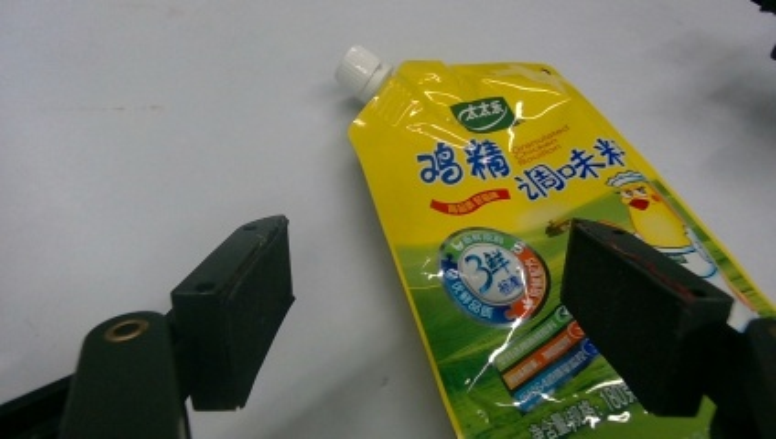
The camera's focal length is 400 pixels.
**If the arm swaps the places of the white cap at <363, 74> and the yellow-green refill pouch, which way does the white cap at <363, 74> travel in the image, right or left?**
right

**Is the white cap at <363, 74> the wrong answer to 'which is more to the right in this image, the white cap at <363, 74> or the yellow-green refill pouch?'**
yes

